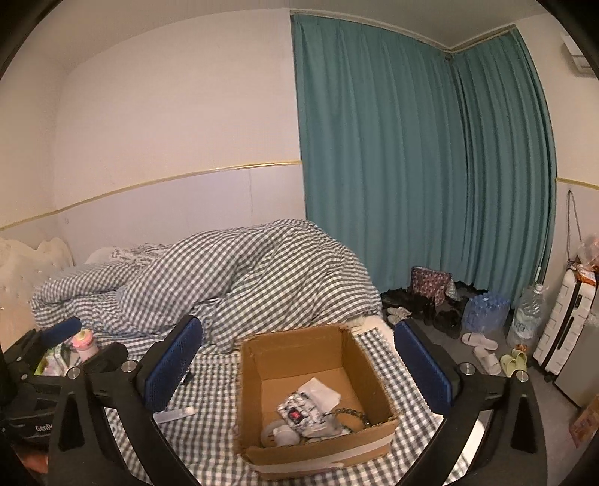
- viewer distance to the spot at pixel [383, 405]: 1 foot
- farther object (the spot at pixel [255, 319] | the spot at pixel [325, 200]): The spot at pixel [325, 200]
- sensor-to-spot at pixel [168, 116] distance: 4 feet
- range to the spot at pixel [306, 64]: 4 feet
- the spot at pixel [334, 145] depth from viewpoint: 5 feet
